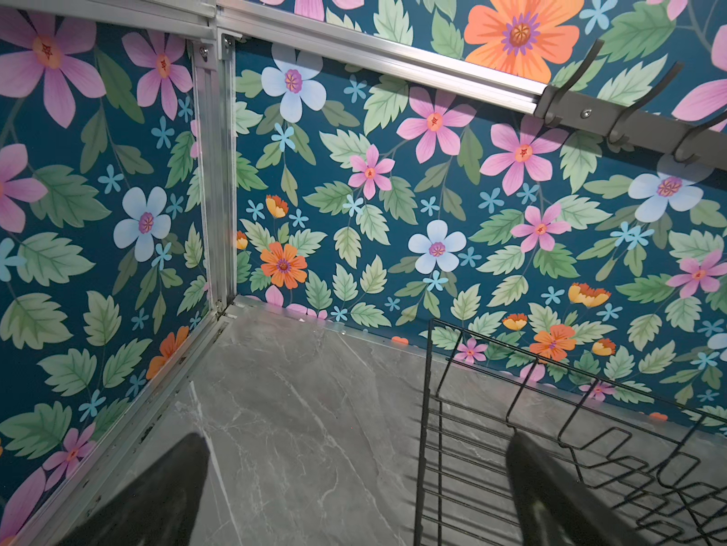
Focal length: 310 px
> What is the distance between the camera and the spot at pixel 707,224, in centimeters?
41.1 centimeters
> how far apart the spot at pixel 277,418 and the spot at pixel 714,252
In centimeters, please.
63.3 centimeters
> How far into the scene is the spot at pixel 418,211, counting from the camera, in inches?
17.9 inches
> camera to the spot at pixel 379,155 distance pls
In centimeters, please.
42.6 centimeters
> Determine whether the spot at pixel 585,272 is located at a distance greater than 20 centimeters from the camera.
Yes
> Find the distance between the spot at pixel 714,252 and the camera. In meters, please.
0.427 meters
